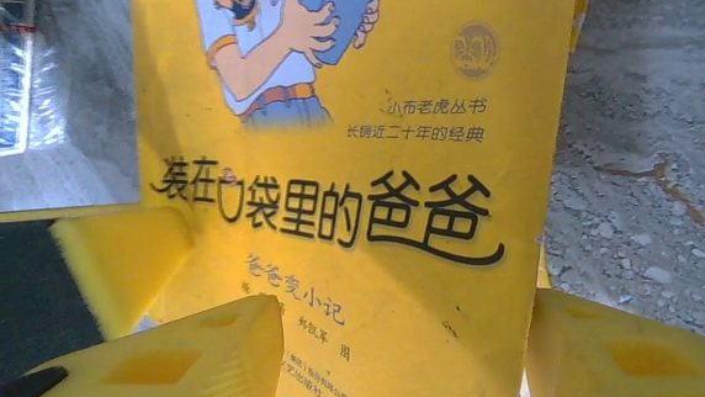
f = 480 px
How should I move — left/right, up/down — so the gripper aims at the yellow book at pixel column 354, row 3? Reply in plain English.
For a straight-on approach to the yellow book at pixel column 354, row 3, shift the end effector 0 inches left and 2 inches up.
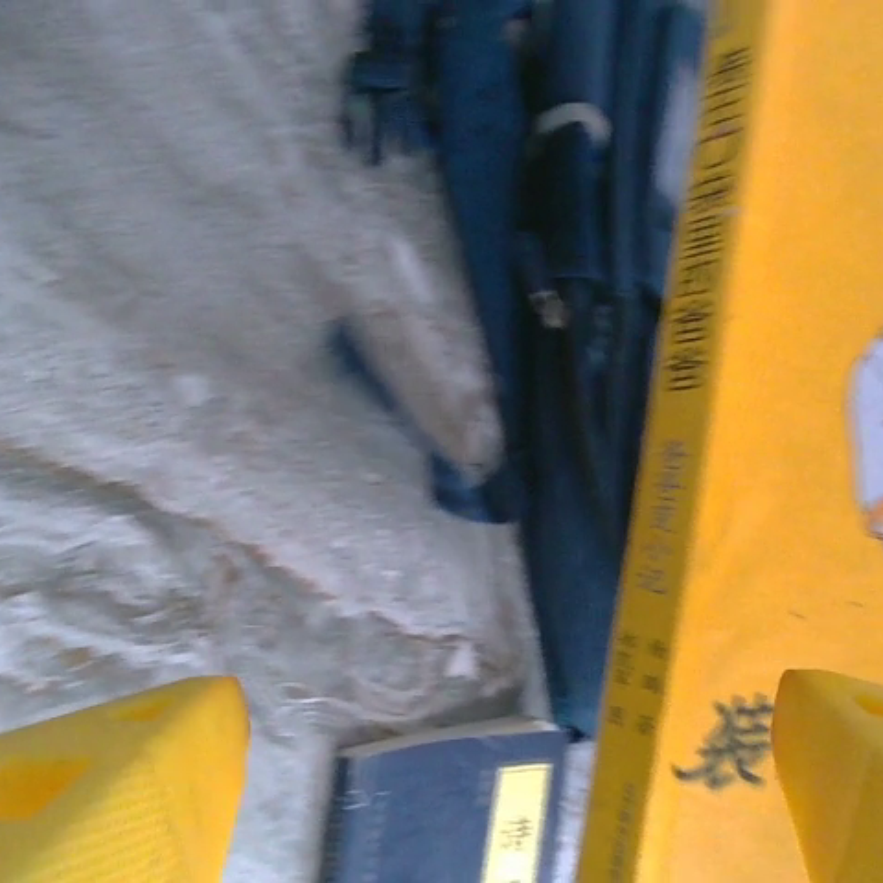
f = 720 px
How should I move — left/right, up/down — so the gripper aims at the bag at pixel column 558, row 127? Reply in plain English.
For a straight-on approach to the bag at pixel column 558, row 127, shift the end effector 1 inch right and 2 inches up.
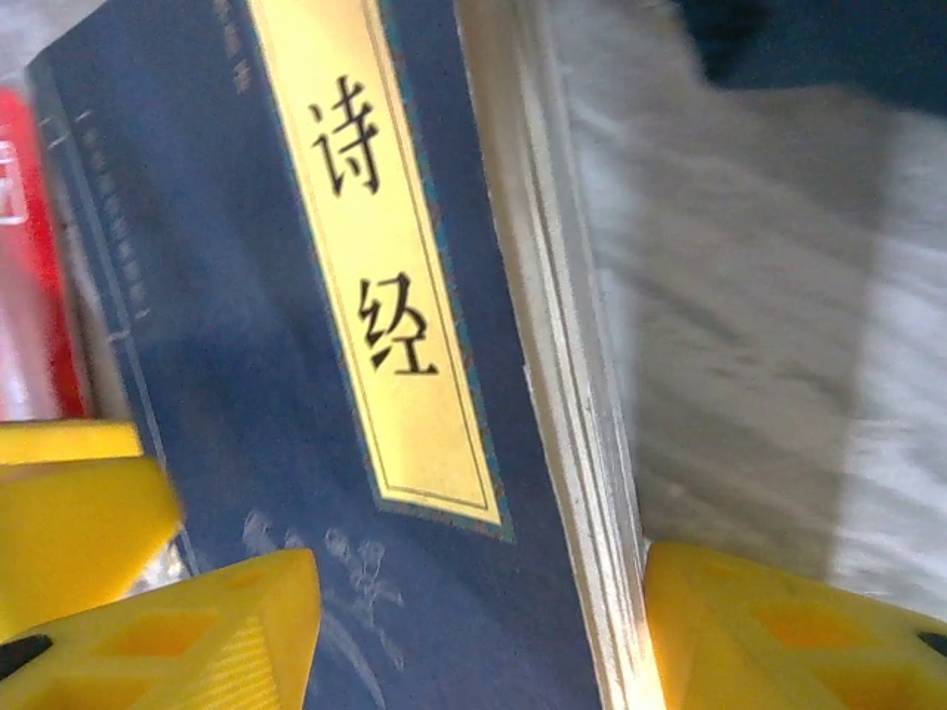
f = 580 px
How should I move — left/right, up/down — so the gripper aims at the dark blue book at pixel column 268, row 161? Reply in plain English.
For a straight-on approach to the dark blue book at pixel column 268, row 161, shift the end effector 2 inches left and 2 inches up.
